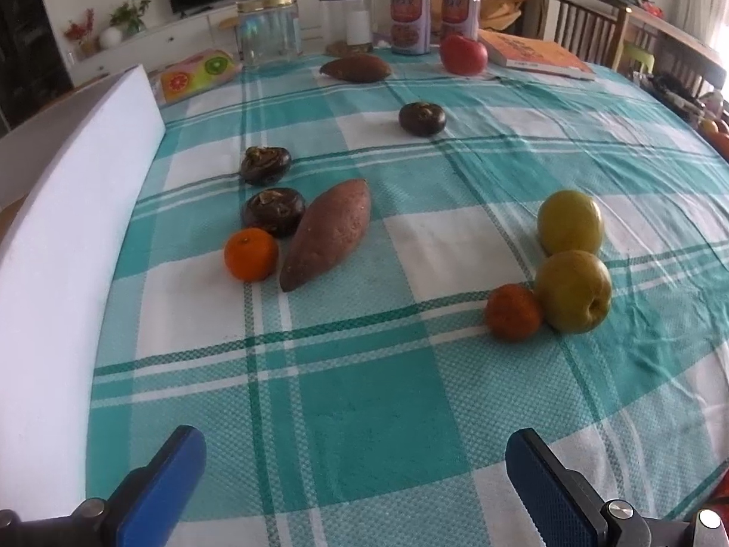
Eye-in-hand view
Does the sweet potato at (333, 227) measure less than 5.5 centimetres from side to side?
yep

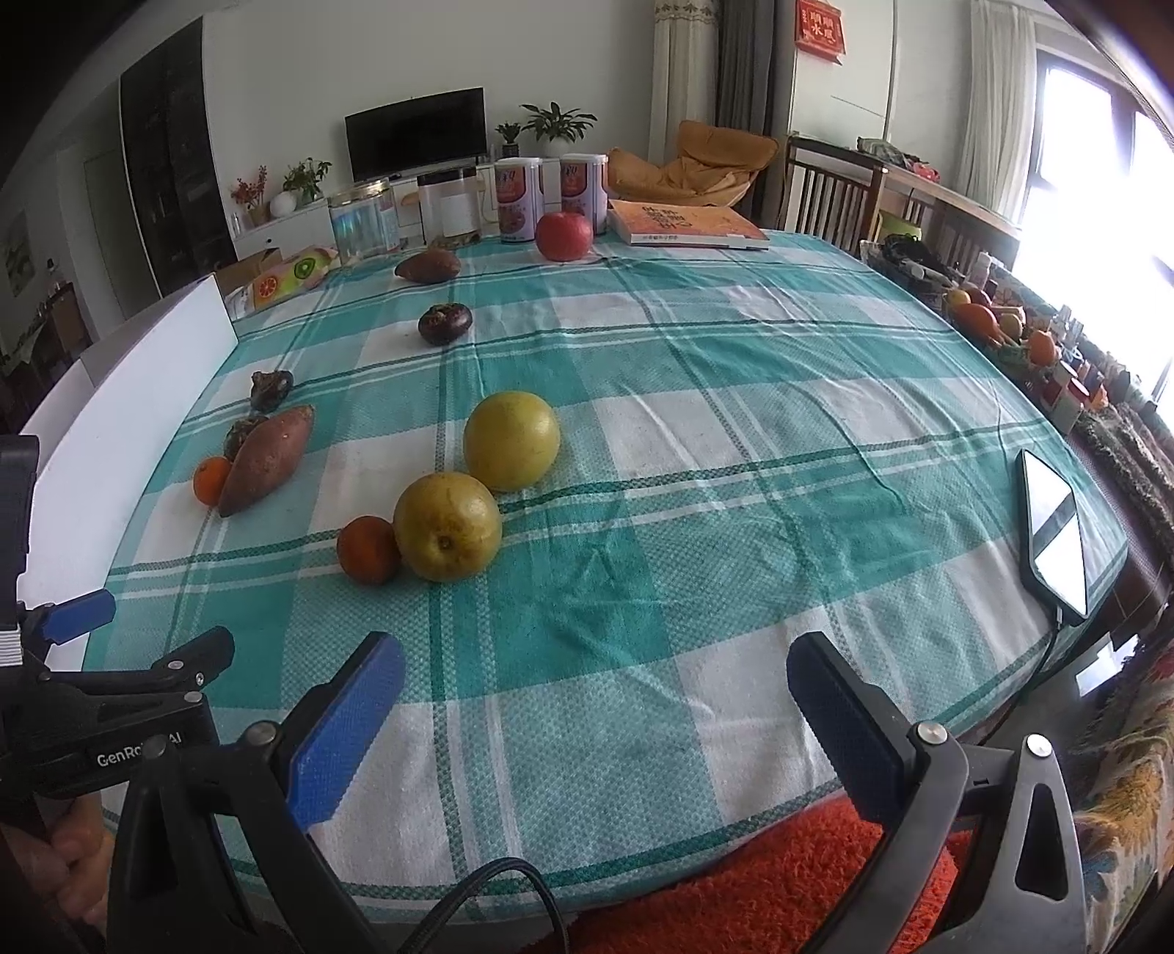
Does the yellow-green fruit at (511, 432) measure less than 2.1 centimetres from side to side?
nope

